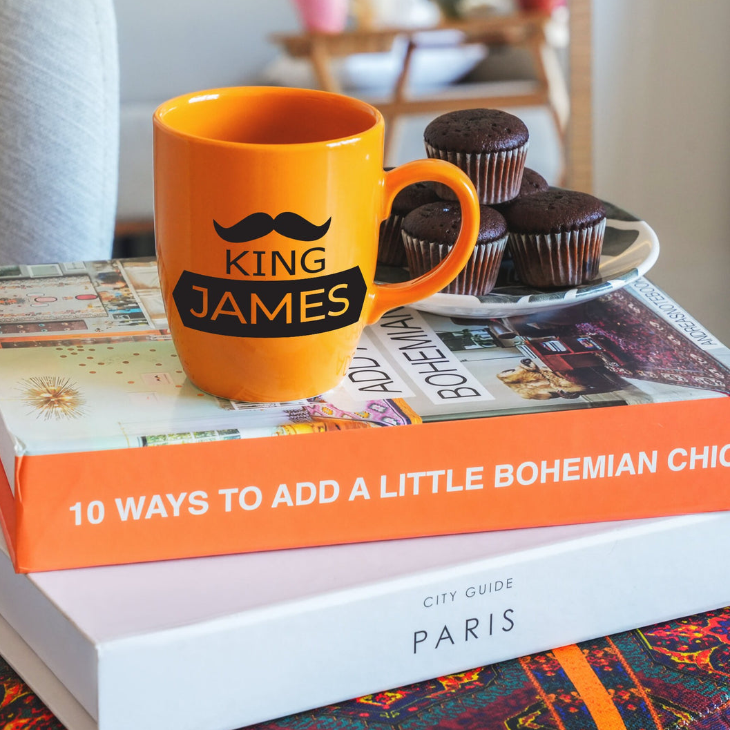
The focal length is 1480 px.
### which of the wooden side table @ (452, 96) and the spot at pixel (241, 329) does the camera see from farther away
The wooden side table @ (452, 96)

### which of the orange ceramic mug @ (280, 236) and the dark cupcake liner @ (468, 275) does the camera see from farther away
The dark cupcake liner

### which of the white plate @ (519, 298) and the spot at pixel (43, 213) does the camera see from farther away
The spot at pixel (43, 213)

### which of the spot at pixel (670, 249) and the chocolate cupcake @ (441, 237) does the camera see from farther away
The spot at pixel (670, 249)

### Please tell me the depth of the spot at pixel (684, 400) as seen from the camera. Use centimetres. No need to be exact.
Approx. 57 cm

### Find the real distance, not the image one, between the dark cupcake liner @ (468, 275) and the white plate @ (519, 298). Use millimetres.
Approx. 23 mm

